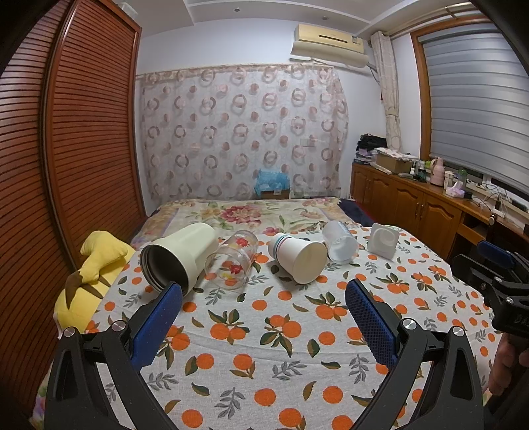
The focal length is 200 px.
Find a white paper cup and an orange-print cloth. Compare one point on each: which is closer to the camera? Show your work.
White paper cup: at (304, 259), depth ≈ 29.4 cm
Orange-print cloth: at (274, 353), depth ≈ 19.9 cm
Depths: 19.9 < 29.4
Closer to the camera: orange-print cloth
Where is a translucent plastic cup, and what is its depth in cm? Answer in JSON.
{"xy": [226, 268], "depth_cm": 34.9}
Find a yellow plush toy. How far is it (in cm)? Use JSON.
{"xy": [94, 281], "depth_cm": 39.1}
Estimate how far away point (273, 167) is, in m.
2.190
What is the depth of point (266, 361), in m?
0.190
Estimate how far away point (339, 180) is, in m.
2.298
